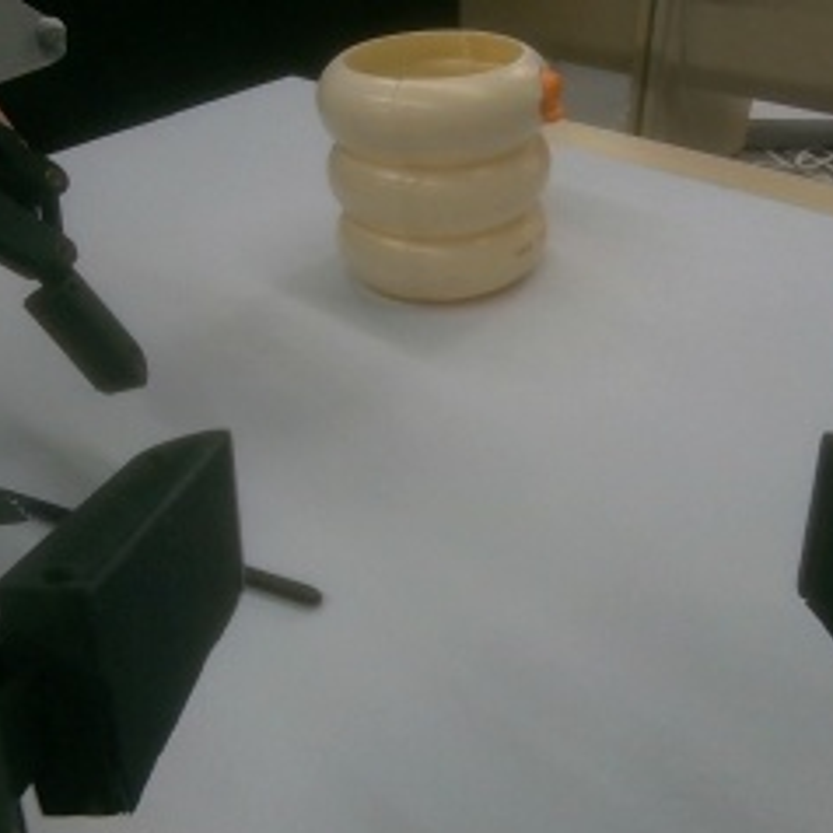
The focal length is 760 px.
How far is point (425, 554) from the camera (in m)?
0.244
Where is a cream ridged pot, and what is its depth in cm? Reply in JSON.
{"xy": [439, 99], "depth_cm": 29.7}
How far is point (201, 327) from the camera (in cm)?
34.8
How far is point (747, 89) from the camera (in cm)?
146.6
